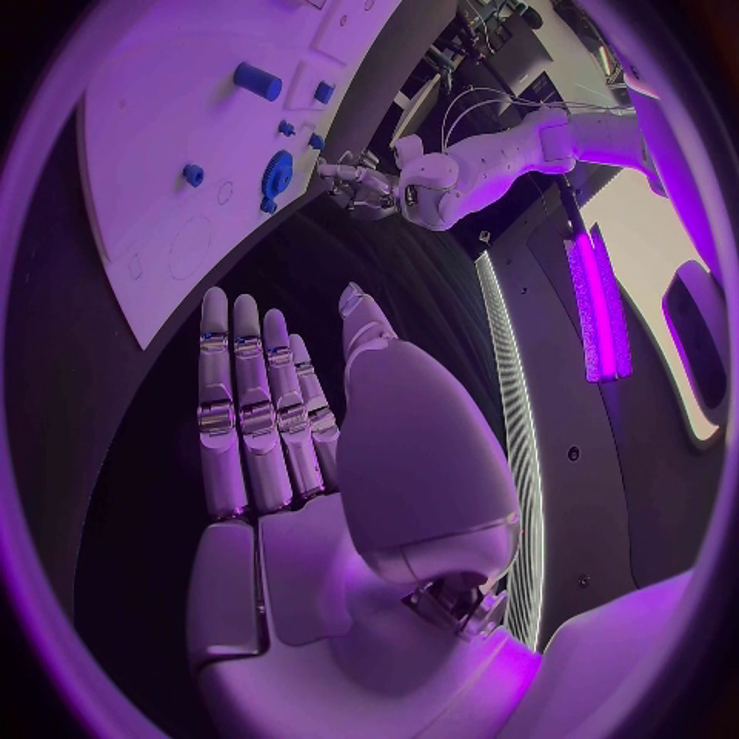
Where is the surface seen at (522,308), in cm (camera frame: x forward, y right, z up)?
(153.5, 144.5, 44.6)

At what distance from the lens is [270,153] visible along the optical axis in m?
0.19

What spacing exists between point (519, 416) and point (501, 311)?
38.62 inches

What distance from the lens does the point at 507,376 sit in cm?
138.5

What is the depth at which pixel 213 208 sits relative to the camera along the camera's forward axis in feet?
0.53

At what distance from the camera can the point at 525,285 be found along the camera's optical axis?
159.5 centimetres

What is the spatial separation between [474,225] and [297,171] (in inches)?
116.98

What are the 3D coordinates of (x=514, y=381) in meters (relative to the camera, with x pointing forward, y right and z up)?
(1.305, 1.124, -0.068)

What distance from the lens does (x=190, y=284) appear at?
0.19 metres

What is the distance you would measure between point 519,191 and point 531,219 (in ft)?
1.35

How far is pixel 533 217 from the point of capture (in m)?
1.78

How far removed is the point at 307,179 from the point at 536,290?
6.693ft

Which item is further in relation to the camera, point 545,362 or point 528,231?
point 528,231

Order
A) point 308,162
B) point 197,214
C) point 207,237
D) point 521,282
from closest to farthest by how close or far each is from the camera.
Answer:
point 197,214, point 207,237, point 308,162, point 521,282

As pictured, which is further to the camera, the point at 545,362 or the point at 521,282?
the point at 521,282

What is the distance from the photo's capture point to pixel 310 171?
13.18 inches

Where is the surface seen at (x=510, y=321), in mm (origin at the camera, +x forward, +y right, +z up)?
(1618, 1351, 361)

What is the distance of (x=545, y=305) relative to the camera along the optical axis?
1.31m

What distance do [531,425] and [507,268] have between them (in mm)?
1597

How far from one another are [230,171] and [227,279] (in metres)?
0.18

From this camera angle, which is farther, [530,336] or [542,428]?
[530,336]

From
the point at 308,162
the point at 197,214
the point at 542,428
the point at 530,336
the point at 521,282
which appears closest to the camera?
the point at 197,214

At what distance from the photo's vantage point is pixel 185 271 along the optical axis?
170mm
